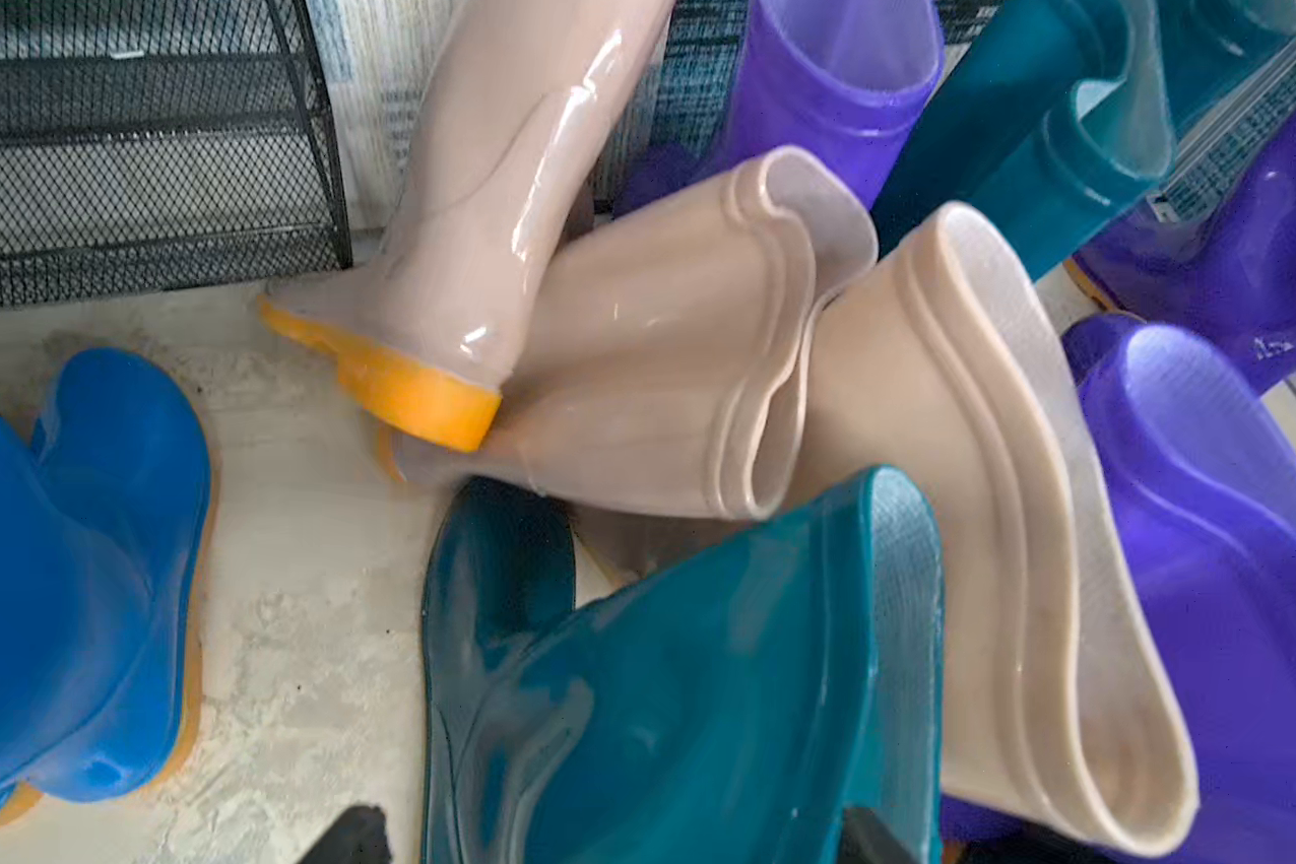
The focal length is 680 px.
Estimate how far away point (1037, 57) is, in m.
0.310
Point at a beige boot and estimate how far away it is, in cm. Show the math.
Location: (650, 416)
Opposite edges: (563, 498), (843, 184)
Size in the image = sqrt((843 - 563)**2 + (498 - 184)**2) = 421 px
Physical size ~ 15.6 cm
Depth = focal length * physical size / size in the image = 680 * 15.6 / 421 = 25.2 cm
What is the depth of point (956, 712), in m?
0.170
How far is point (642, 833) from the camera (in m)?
0.177
